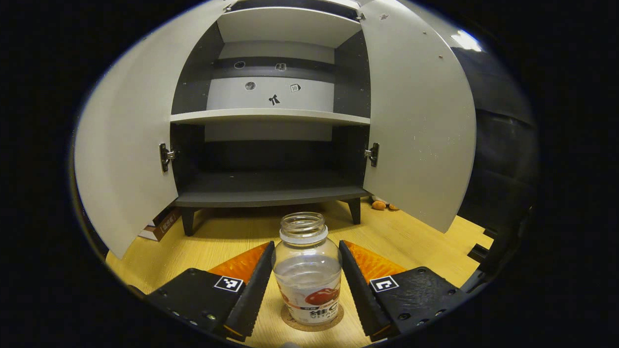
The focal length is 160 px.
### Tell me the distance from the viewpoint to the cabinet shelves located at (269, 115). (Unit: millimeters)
261

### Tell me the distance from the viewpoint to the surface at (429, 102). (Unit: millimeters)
178

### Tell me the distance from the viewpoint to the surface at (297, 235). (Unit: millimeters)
107

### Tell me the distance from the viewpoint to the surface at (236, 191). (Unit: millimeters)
319

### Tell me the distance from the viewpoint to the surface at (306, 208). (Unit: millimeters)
490

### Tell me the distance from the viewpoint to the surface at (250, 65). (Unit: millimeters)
413

